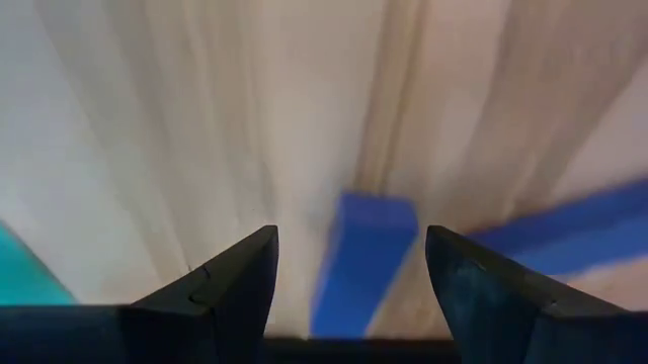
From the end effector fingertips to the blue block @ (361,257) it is 15 mm.
